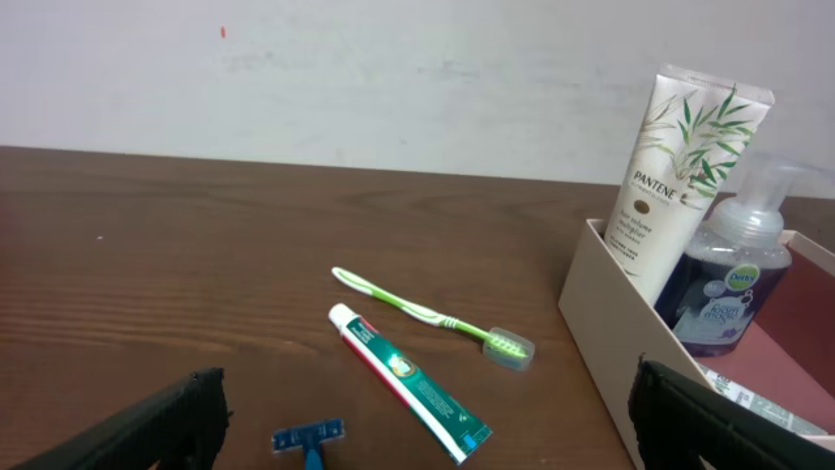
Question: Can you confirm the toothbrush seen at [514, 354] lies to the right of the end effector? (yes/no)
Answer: yes

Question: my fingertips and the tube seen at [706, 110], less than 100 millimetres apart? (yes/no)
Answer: no

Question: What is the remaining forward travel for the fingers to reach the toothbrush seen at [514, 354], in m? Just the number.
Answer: 0.173

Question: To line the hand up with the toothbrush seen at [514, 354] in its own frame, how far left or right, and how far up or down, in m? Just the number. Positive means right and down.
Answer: (0.071, 0.145)

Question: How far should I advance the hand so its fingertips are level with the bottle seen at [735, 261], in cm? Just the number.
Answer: 18.8

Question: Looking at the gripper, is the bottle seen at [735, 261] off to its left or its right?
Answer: right

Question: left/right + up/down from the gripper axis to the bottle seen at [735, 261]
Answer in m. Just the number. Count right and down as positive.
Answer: (0.223, 0.075)

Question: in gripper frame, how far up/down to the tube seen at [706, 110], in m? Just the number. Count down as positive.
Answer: -0.030

